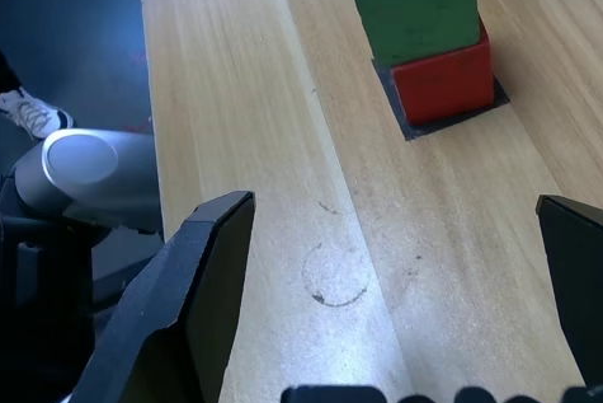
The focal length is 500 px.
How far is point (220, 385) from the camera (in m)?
0.101
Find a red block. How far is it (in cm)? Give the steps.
Pixel: (442, 85)
Edge pixels: (399, 92), (490, 61)
Span in pixels = √((490 − 399)² + (92 − 61)²) = 96 px
Real span ≈ 3.7 cm
Depth = focal length × real span ÷ span in pixels = 500 × 3.7 ÷ 96 = 19.3 cm
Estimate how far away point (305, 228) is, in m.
0.214
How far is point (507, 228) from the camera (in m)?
0.189
